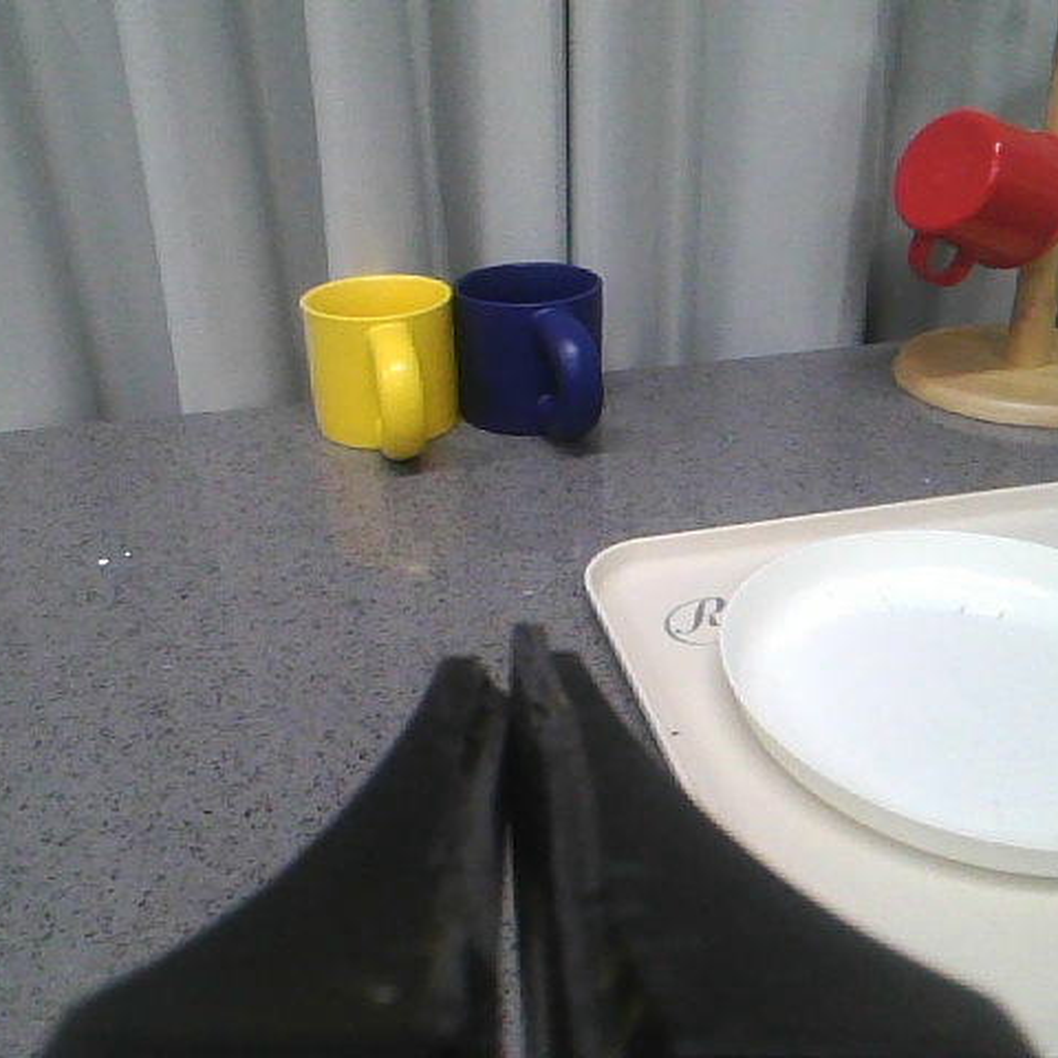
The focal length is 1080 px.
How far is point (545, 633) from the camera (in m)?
0.436
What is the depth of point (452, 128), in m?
0.672
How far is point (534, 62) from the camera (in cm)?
63.5
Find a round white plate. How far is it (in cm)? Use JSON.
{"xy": [990, 699], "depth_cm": 39.8}
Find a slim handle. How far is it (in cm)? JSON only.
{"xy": [393, 347], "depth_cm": 58.3}
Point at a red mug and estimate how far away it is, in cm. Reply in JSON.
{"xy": [984, 186], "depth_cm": 55.2}
